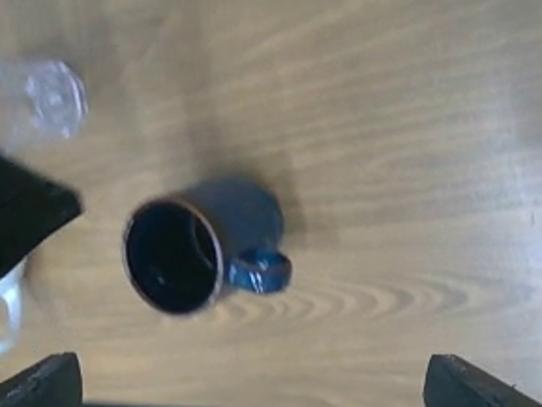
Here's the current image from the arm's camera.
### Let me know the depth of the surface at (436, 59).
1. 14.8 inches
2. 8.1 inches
1.

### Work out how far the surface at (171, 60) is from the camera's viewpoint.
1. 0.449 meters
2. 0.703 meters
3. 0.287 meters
1.

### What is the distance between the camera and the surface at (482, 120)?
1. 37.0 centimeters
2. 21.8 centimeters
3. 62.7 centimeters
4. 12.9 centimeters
1.

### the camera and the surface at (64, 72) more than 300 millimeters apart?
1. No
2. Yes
2.

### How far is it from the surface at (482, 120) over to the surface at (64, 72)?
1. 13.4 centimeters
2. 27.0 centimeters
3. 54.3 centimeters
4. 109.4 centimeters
2.

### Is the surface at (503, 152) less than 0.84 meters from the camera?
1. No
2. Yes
2.

